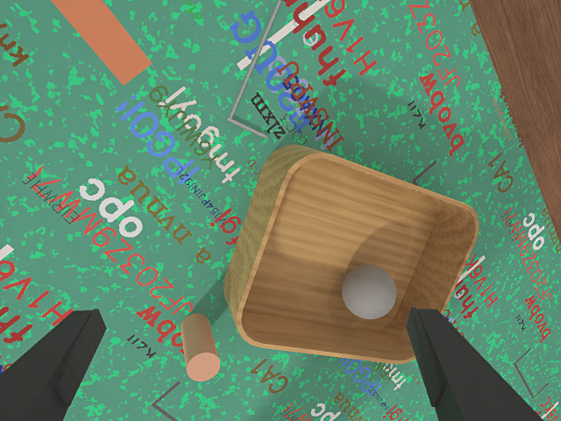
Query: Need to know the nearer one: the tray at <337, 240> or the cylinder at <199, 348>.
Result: the cylinder
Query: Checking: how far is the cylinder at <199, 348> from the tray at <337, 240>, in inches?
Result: roughly 4.9 inches
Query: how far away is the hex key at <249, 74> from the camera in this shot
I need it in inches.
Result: roughly 9.2 inches
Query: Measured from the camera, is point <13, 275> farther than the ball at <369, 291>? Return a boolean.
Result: false
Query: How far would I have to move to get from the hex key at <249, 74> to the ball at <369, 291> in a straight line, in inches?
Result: roughly 6.5 inches
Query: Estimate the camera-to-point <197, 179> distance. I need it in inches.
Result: roughly 9.6 inches
